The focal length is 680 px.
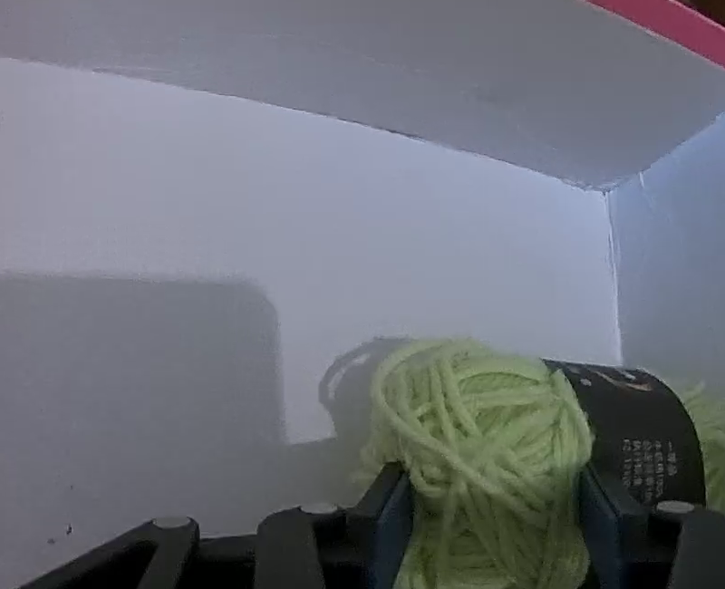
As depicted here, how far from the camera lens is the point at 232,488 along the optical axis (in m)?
0.192

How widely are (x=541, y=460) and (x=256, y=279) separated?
0.386 ft

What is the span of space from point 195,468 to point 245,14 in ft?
0.452

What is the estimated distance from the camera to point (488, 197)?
261 millimetres

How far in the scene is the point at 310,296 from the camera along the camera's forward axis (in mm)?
224

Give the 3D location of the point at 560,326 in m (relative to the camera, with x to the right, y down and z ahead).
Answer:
(0.076, 0.012, 0.252)

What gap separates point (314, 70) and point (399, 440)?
0.452ft

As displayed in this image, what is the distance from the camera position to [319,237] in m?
0.233

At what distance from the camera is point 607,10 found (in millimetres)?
181

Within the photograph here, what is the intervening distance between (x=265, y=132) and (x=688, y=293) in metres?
0.165

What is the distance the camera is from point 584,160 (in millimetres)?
260

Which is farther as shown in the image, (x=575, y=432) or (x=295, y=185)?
(x=295, y=185)

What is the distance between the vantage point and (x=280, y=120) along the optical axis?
24.4 centimetres

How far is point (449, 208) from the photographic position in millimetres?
254

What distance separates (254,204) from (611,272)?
148 mm

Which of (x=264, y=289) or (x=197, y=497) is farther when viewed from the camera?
(x=264, y=289)

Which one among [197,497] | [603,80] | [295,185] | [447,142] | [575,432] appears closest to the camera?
[575,432]

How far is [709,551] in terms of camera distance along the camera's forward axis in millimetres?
76

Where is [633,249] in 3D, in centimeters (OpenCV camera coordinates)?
(11.0, -1.9, 26.0)

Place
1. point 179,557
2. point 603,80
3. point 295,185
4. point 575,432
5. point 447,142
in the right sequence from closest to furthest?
point 179,557, point 575,432, point 603,80, point 295,185, point 447,142

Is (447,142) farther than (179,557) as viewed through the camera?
Yes

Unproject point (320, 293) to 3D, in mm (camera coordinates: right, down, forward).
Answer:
(-14, -1, 225)

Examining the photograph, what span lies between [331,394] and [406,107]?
106 millimetres
